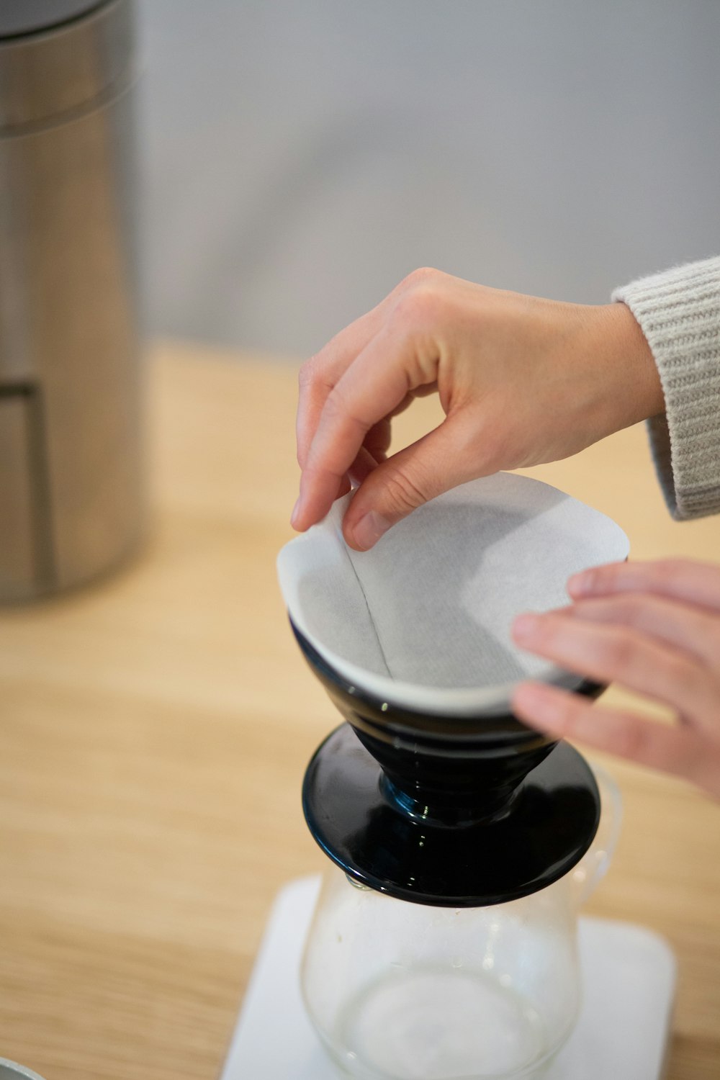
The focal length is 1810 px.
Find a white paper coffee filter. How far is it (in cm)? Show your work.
Pixel: (446, 590)
Edge pixels: (307, 635), (624, 535)
Size in the image = sqrt((624 - 307)^2 + (635 - 535)^2) = 332 px
True size ≈ 11.2 cm
Depth = focal length * true size / size in the image = 1810 * 11.2 / 332 = 61.1 cm
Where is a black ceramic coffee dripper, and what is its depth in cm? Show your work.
Pixel: (445, 801)
Edge pixels: (311, 764), (592, 839)
Size in the image = sqrt((592 - 311)^2 + (839 - 764)^2) = 291 px
True size ≈ 9.7 cm
Depth = focal length * true size / size in the image = 1810 * 9.7 / 291 = 60.3 cm
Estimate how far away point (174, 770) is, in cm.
85.1
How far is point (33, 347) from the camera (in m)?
0.883
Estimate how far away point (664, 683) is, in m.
0.527
